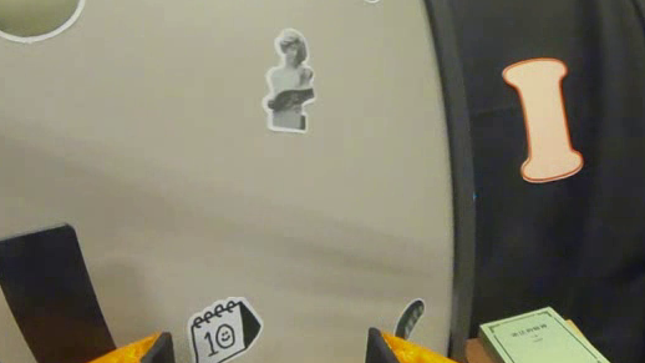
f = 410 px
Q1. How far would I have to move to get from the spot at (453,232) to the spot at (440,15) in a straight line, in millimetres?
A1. About 220 millimetres, straight-line.

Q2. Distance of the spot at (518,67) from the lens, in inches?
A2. Around 31.6 inches.

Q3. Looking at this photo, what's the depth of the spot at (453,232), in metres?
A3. Its depth is about 0.359 metres.

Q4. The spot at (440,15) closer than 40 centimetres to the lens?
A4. yes

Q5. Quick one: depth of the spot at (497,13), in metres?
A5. The spot at (497,13) sits about 0.789 metres away.

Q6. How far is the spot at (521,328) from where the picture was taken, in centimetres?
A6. Approximately 67.9 centimetres.

